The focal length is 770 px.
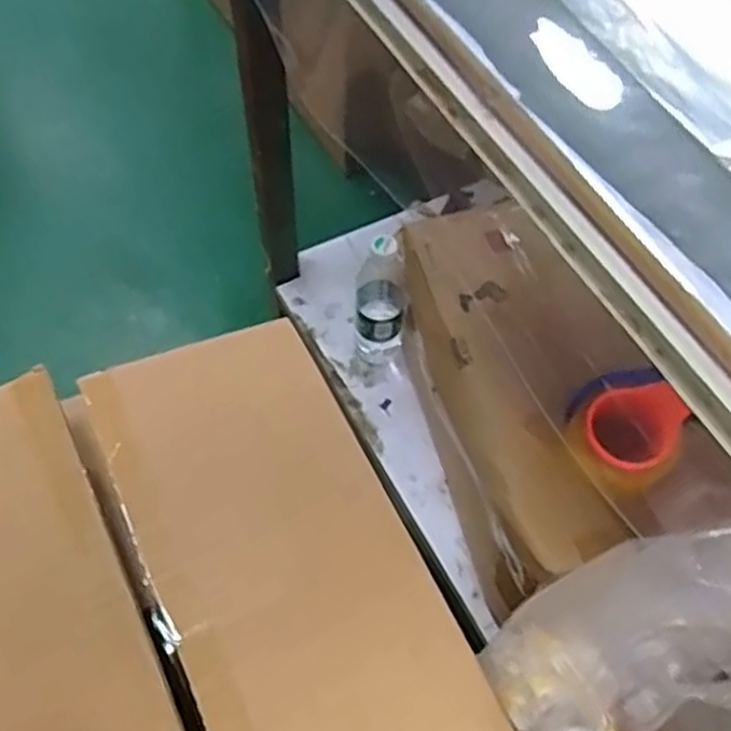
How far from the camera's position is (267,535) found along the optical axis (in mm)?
560

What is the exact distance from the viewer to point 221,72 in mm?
1802

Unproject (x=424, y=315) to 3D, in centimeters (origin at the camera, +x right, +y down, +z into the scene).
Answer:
(6.5, -5.6, 86.0)

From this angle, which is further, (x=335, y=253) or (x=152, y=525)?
(x=335, y=253)

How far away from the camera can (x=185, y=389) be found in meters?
0.605

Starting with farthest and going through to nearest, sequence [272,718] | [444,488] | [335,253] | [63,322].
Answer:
[63,322]
[335,253]
[444,488]
[272,718]

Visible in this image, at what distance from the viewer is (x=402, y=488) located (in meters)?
0.983

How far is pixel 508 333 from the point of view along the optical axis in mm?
830

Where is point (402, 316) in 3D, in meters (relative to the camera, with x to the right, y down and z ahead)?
(0.048, -0.063, 0.998)

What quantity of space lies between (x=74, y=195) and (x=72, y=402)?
1.536 meters

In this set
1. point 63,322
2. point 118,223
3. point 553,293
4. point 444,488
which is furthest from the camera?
point 118,223

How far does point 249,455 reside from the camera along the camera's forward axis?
0.586 metres

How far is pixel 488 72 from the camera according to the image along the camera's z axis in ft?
1.341

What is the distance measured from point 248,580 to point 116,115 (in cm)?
164.6

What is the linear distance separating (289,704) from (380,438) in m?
0.529

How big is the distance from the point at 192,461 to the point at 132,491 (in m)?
0.048

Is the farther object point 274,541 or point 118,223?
point 118,223

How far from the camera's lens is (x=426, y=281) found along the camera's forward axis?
2.840 ft

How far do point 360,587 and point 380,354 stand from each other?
1.832ft

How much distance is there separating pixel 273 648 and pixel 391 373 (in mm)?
577

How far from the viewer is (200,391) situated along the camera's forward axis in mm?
605

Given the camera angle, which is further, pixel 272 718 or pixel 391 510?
pixel 391 510

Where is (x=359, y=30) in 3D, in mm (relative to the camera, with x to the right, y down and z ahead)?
(-8, -440, 1017)
